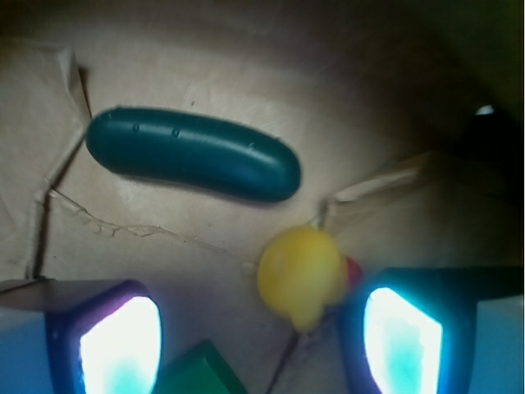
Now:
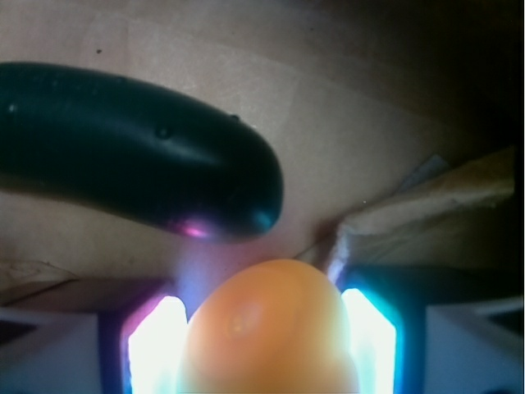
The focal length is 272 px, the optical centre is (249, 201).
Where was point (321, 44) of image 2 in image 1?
[321, 96]
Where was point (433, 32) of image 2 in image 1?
[391, 84]
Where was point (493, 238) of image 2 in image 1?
[437, 212]
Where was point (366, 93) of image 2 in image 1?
[348, 123]
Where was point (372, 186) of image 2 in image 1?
[354, 179]
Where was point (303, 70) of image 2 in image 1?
[311, 111]
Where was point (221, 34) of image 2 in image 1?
[263, 91]
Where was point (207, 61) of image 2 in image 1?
[255, 107]
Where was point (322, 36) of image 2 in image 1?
[322, 91]
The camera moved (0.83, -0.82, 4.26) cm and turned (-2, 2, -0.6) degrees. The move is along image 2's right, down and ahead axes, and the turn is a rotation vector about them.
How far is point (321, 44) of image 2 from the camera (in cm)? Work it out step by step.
Same point in image 1: (321, 96)
Lens distortion: small
Without the rotation = (321, 96) rotated by (2, -2, 0.6) degrees = (313, 87)
Disparity in y = 87 - 44 = 43 px
Pixels from centre = 87 - 201 = -114 px
Depth = (focal length · move down - pixels from centre · move ahead) / disparity = (272 · (-0.82) - (-114) · 4.26) / 43 = (-223.04 - (-485.64)) / 43 = 262.6 / 43 = 6.1 cm
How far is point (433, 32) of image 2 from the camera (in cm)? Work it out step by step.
Same point in image 1: (391, 84)
Lens distortion: too large to triangulate
Estimated depth ≈ 5.9 cm
